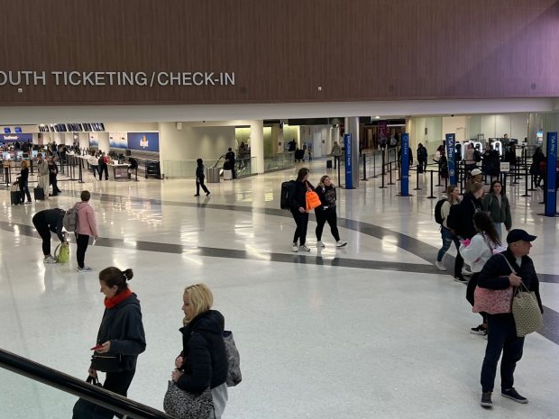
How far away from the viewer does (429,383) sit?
5.76 meters

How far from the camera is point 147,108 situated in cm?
1520

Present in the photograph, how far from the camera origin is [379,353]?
21.2ft

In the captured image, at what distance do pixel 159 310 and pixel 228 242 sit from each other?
4.72m

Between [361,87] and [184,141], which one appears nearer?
[361,87]

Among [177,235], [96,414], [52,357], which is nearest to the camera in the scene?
[96,414]

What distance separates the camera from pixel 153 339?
6.80 metres

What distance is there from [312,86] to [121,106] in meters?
5.06

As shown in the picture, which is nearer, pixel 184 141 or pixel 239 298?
pixel 239 298

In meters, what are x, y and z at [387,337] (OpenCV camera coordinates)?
(1.14, 1.37, 6.94)

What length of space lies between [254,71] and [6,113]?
20.3ft

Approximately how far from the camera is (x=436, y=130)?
3556 centimetres

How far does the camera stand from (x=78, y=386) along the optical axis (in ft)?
5.97

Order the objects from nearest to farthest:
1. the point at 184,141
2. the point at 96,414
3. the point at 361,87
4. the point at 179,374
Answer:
the point at 96,414 → the point at 179,374 → the point at 361,87 → the point at 184,141

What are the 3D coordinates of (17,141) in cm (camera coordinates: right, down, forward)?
(-2221, -581, 5113)

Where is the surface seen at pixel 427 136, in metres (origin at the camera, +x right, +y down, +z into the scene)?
(8.21, -4.11, 36.10)

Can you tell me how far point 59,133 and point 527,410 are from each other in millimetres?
50337

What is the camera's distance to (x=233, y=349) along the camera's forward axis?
13.0 ft

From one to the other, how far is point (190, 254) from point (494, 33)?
11917 millimetres

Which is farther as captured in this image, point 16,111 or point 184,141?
point 184,141

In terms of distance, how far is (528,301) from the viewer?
5.23 metres

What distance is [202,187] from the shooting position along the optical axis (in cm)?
2283

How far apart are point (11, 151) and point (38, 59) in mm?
28043
